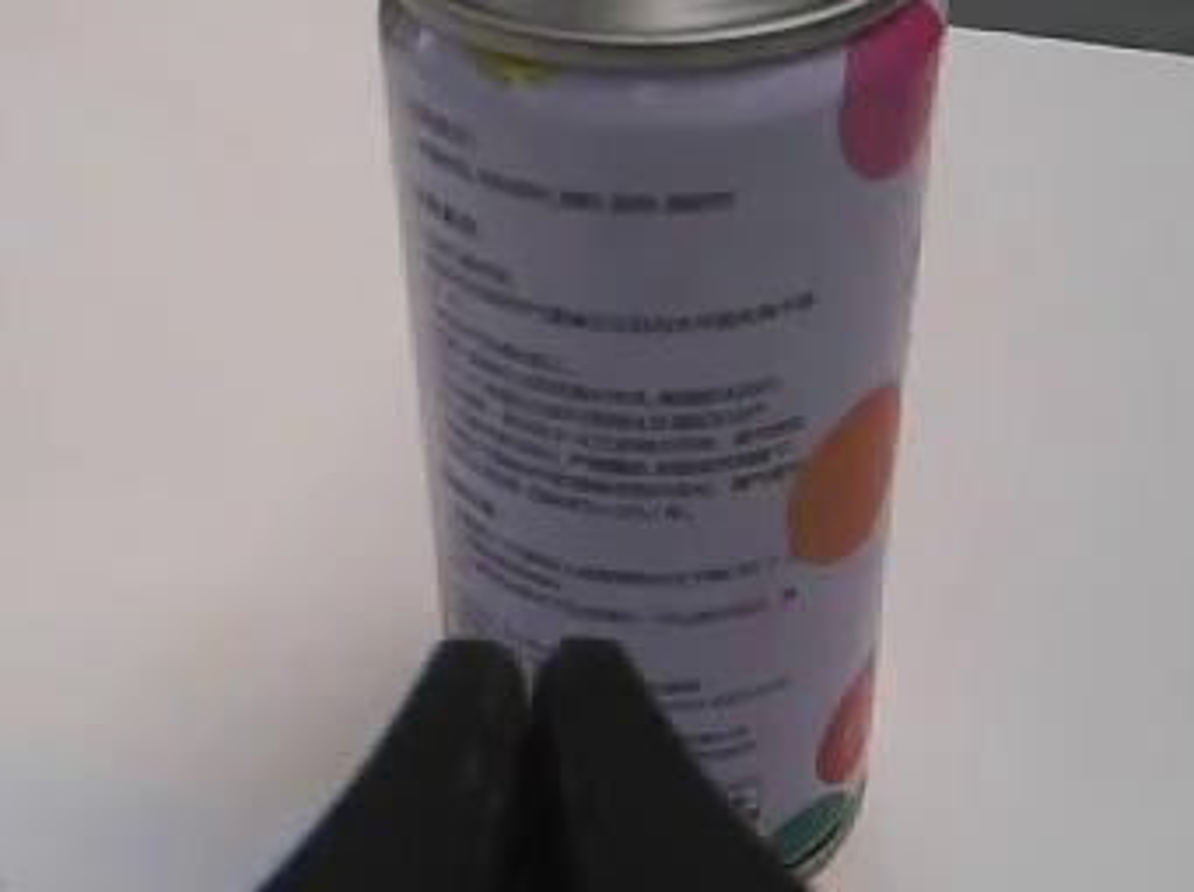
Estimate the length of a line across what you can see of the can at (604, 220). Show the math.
Actual size: about 5.6 cm
Opposite edges: (402, 199), (917, 254)
Apparent size = sqrt((917 - 402)^2 + (254 - 199)^2) = 518 px
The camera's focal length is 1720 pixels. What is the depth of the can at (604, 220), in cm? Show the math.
Depth = focal length * actual size / apparent size = 1720 * 5.6 / 518 = 18.6 cm
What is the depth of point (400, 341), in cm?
35.0
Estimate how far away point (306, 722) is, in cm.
26.8
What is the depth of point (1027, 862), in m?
0.241
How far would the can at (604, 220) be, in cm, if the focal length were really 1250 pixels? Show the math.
Depth = focal length * actual size / apparent size = 1250 * 5.6 / 518 = 13.5 cm
